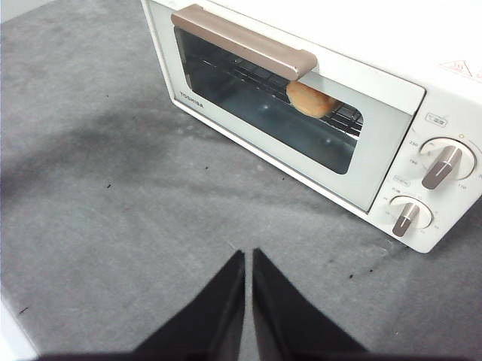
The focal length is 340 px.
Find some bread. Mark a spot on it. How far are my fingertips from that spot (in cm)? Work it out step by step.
Where the fingertips would meet: at (249, 260), depth ≈ 12.3 cm
Bread: at (315, 104), depth ≈ 32.9 cm
Ahead = object depth - fingertip depth = 32.9 - 12.3 = 20.6 cm
Right of the fingertips ≈ 6.5 cm
Down from the fingertips ≈ -10.2 cm
Distance = sqrt(ahead^2 + right^2 + down^2) = sqrt(20.6^2 + 6.5^2 + (-10.2)^2) = 23.9 cm
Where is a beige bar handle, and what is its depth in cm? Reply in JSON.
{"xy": [287, 62], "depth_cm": 24.5}
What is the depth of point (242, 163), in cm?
43.7
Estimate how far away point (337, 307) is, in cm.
32.9
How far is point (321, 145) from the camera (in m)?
0.426
